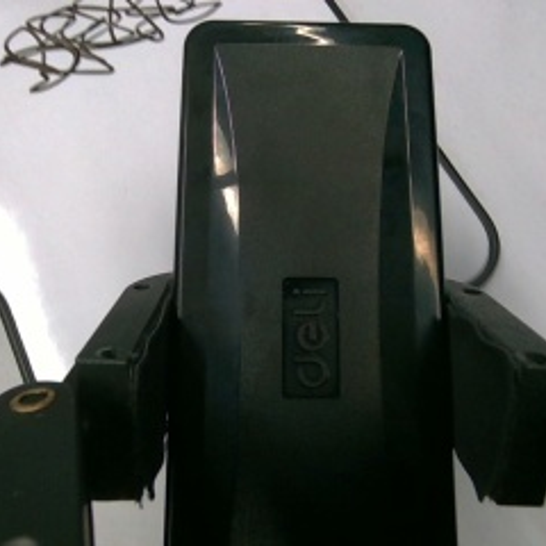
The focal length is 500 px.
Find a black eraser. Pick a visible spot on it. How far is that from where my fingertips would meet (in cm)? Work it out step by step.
Where the fingertips would meet: pixel (288, 301), depth: about 11.2 cm
Black eraser: pixel (303, 283), depth: about 7.9 cm
Forward = object depth - fingertip depth = 7.9 - 11.2 = -3.3 cm
Right of the fingertips: about 0.0 cm
Down from the fingertips: about -0.5 cm
Distance = sqrt(forward^2 + right^2 + down^2) = sqrt((-3.3)^2 + 0.0^2 + (-0.5)^2) = 3.3 cm
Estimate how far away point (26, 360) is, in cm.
16.0
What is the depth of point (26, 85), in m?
0.19
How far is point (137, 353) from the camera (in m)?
0.07
